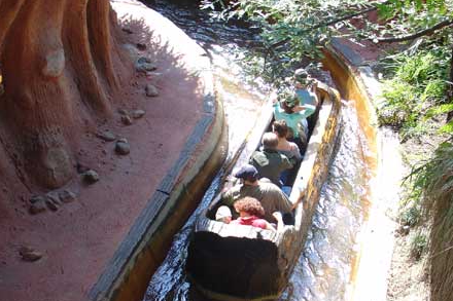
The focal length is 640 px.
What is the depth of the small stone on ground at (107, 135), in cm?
710.4
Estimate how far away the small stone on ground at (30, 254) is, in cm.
545.3
